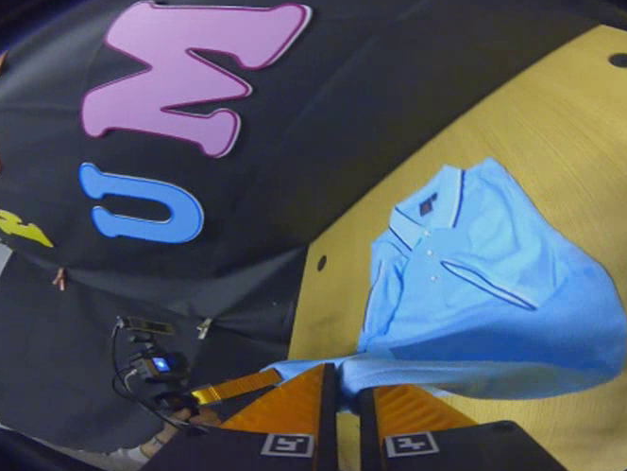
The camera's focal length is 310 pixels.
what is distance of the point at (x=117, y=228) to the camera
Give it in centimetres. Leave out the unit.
66.1
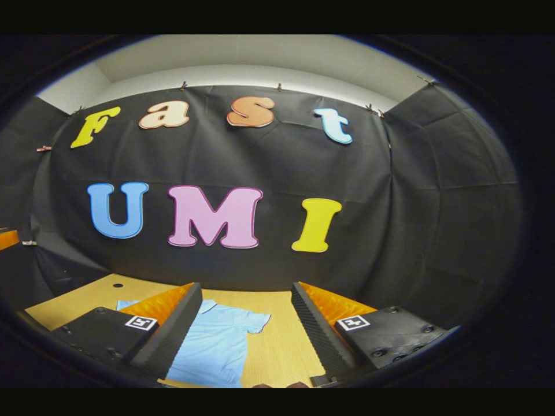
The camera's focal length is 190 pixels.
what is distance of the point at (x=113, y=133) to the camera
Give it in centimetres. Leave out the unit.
51.8
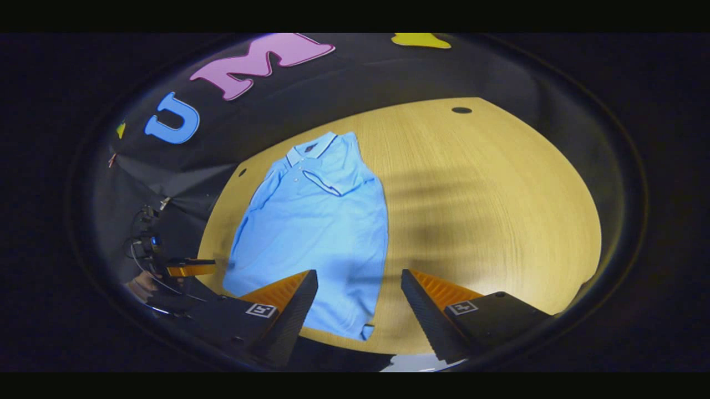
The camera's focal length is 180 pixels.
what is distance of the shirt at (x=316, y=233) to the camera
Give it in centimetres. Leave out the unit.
30.5
